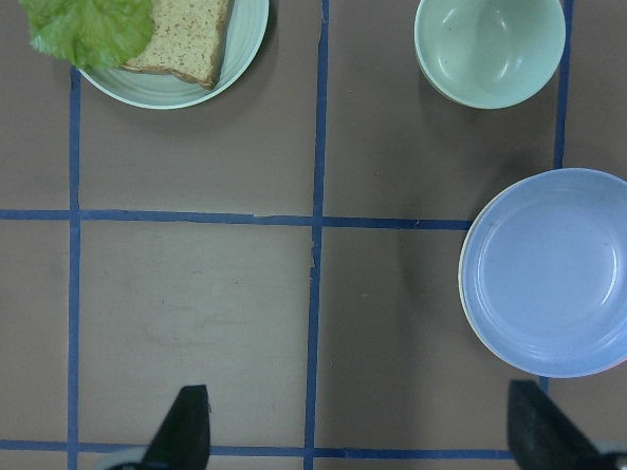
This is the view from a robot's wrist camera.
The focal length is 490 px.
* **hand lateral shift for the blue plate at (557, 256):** 230 millimetres to the right
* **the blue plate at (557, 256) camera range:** 493 millimetres
